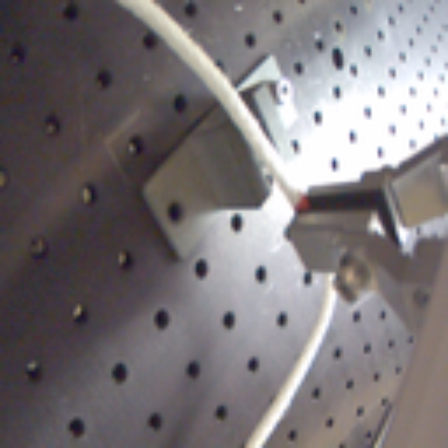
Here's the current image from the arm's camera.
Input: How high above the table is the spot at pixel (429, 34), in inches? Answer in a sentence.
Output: Measured up from the table, the spot at pixel (429, 34) is at 0 inches.
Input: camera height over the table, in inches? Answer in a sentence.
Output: The lens's height over the table is 6 inches.
